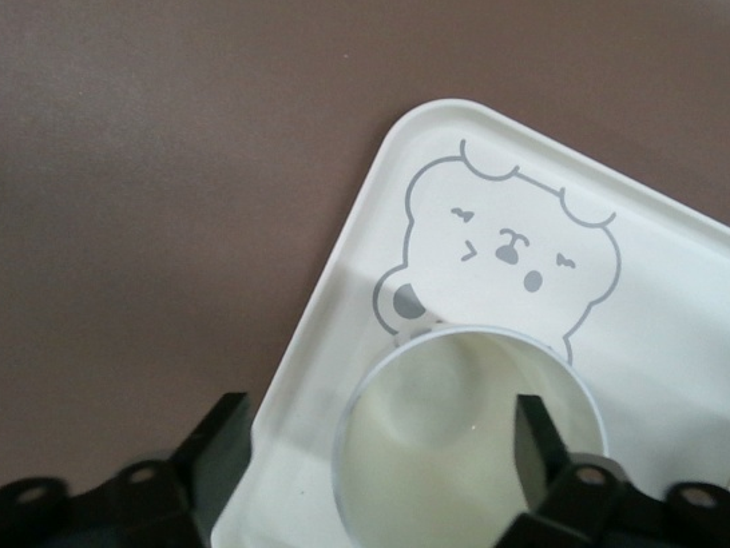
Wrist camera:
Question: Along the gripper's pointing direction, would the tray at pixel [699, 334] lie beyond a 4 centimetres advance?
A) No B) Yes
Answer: B

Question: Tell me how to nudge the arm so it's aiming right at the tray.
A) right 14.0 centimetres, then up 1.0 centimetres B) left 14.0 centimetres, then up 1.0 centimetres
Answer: A

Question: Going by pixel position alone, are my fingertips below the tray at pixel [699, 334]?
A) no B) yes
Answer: B

